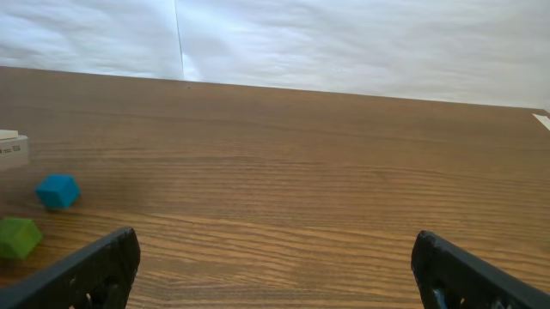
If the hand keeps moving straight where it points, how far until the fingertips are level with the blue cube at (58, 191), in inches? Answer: 6.8 in.
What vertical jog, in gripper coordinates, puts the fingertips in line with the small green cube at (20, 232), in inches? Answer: Down: 4.4 in.
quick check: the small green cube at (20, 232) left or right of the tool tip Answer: Left.
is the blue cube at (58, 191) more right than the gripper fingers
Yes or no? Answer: No.
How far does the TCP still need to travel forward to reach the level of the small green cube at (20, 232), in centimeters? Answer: 11.9 cm.
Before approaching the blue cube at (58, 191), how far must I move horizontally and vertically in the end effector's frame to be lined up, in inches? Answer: Left: 9.4 in, then down: 4.1 in.
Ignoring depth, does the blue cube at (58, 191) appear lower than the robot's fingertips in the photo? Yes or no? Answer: No.
